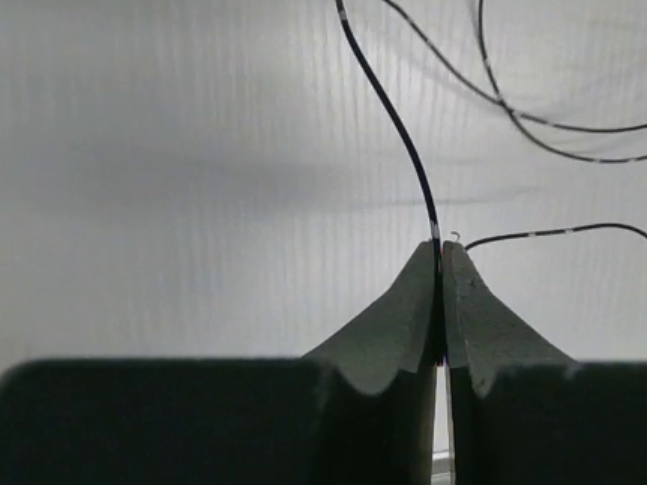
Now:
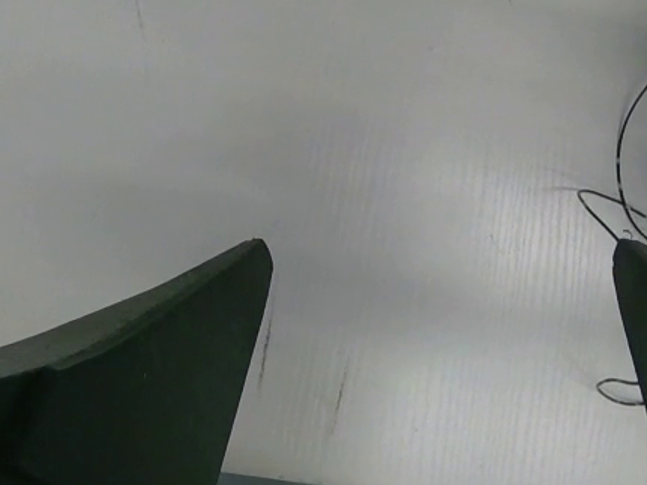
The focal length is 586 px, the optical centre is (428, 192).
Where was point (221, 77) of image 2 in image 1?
out of view
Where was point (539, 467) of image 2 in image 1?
hidden
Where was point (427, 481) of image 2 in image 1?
hidden
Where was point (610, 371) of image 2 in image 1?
hidden
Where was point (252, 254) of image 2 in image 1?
on the gripper
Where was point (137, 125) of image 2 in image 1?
out of view
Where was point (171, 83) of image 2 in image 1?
out of view
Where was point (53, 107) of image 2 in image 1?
out of view
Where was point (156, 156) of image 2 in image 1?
out of view
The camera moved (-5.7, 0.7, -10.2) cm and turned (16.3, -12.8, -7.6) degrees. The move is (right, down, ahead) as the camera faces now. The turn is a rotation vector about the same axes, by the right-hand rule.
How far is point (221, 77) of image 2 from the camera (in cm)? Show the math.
Match in image 1: out of view, so can't triangulate
Depth ≈ 30.2 cm
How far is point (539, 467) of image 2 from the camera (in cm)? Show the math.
Match in image 1: hidden, so can't triangulate
Depth ≈ 30.8 cm
